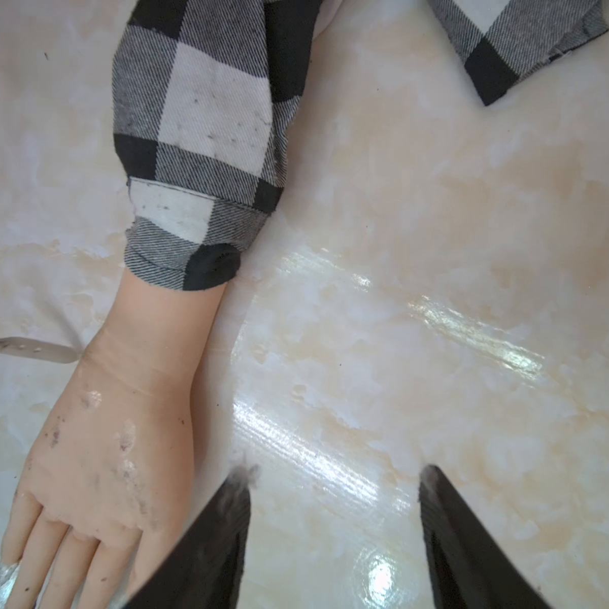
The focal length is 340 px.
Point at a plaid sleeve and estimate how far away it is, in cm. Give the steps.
Location: (212, 60)
Edge pixels: (113, 120), (285, 151)
Size in the image = √((285 - 113)² + (151 - 120)²) = 175 px
Real size ≈ 6.8 cm
Depth = focal length × real size / size in the image = 340 × 6.8 / 175 = 13.2 cm
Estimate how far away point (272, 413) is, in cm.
18.7
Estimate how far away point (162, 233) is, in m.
0.138
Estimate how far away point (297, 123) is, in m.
0.176
